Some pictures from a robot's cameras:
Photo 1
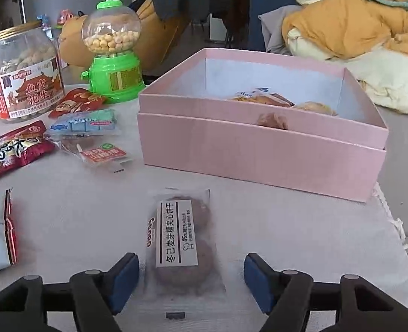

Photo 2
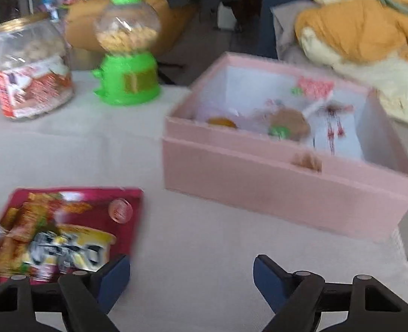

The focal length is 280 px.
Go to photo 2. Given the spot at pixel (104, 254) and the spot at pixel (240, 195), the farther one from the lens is the spot at pixel (240, 195).
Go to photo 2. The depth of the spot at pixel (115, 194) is 21.3 cm.
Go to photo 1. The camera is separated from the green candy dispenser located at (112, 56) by 35.8 cm.
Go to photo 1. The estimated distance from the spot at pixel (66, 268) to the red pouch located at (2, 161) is 16.5 cm.
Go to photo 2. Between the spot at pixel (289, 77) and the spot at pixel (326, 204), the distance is 20.2 cm.
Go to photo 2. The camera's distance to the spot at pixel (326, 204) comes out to 19.3 cm.
